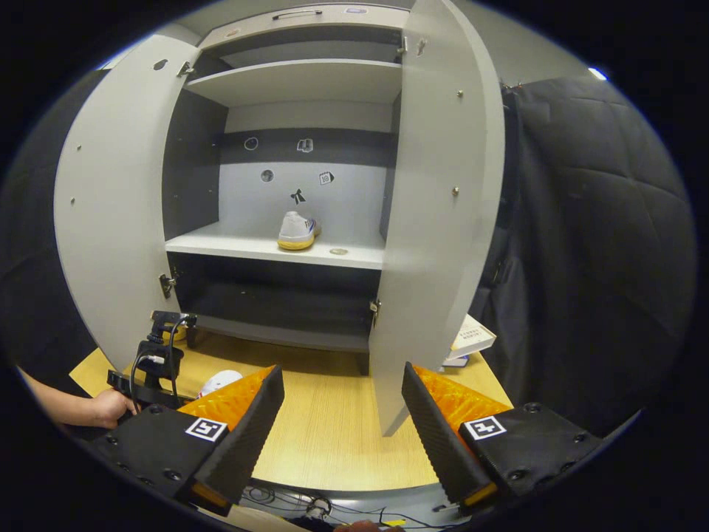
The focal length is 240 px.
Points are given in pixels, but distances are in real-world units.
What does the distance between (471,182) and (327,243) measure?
1.301ft

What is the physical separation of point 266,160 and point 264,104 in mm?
215

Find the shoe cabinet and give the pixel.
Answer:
(113, 222)

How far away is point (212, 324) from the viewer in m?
0.44

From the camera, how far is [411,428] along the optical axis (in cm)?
34.7

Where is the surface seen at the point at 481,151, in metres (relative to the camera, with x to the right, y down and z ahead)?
(0.075, -0.077, 0.108)

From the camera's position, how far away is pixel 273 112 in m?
0.51

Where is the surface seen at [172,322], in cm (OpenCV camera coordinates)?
(-29.8, 10.4, 29.1)

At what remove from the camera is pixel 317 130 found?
54.5 cm

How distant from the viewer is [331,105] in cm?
51.5

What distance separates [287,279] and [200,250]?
0.35m

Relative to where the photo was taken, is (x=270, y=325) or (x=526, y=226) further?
(x=526, y=226)

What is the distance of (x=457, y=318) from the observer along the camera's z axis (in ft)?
0.49

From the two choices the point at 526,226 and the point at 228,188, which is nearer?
the point at 228,188

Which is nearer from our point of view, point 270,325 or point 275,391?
point 275,391

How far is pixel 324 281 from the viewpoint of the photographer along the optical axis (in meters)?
0.72

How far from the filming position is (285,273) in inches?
27.97

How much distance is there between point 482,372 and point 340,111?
0.91m
